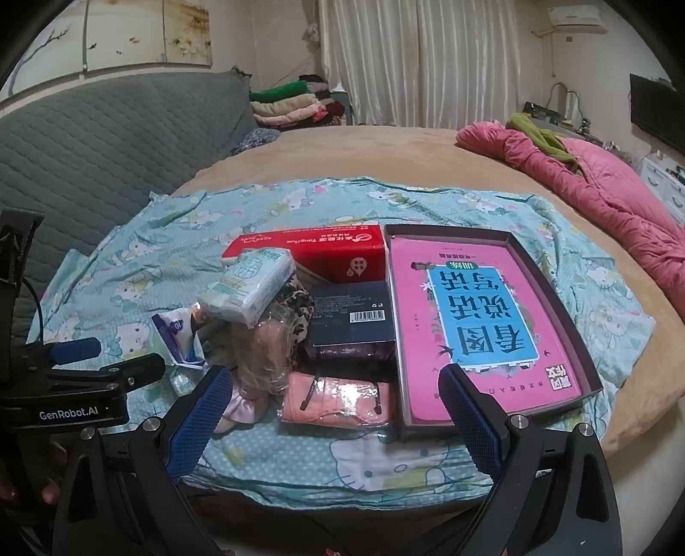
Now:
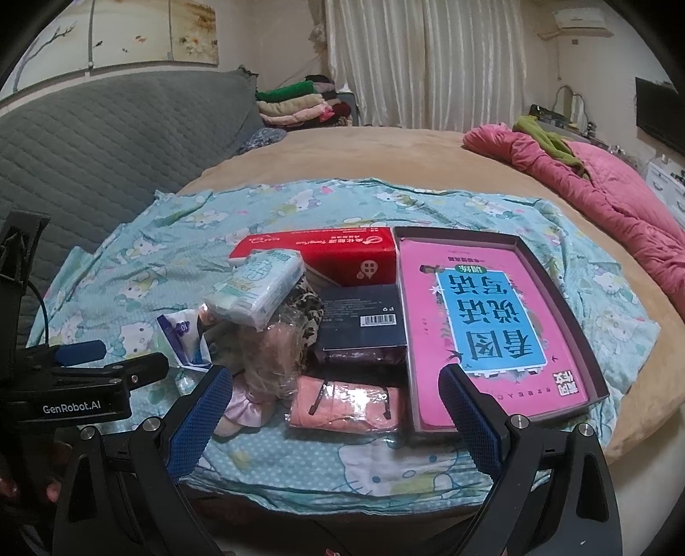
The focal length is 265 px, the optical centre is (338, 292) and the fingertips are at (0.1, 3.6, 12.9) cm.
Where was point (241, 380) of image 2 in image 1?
[234, 376]
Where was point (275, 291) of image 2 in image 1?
[265, 288]
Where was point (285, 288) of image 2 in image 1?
[275, 286]
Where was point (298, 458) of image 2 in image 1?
[291, 453]
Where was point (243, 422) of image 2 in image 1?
[236, 419]
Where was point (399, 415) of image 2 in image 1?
[389, 410]
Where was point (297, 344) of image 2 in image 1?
[287, 340]
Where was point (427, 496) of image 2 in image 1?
[419, 490]
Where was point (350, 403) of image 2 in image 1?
[341, 398]
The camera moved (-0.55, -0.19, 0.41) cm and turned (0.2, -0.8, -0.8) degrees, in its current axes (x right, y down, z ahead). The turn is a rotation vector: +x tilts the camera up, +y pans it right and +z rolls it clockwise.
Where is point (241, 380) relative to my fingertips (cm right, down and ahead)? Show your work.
Same point in image 1: (234, 376)
Lens distortion: small
Corrected for the turn = (234, 376) rotated by (-0.2, 0.8, 0.8) degrees = (237, 375)
Parallax in y = 375 - 380 = -5 px, too small to triangulate
Depth ≈ 21.1 cm
Right of the camera ≈ -8.4 cm
Down from the camera ≈ 7.6 cm
From the fingertips = (right, down, depth) - fingertips = (-8.4, 7.6, 21.1) - (0.1, 3.6, 12.9) = (-8.5, 4.0, 8.2) cm
Between the fingers? no
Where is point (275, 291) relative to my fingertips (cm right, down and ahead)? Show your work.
Same point in image 1: (265, 288)
Lens distortion: small
Corrected for the turn = (265, 288) rotated by (-0.2, 0.8, 0.8) degrees = (269, 288)
Parallax in x = 269 - 275 = -6 px, too small to triangulate
Depth ≈ 19.2 cm
Right of the camera = (x - centre x) · depth / focal length = (275 - 338) · 19.2 / 265 = -4.6 cm
Down from the camera = (y - centre y) · depth / focal length = (291 - 292) · 19.2 / 265 = -0.1 cm
From the fingertips = (right, down, depth) - fingertips = (-4.6, -0.1, 19.2) - (0.1, 3.6, 12.9) = (-4.7, -3.7, 6.3) cm
Between the fingers? no
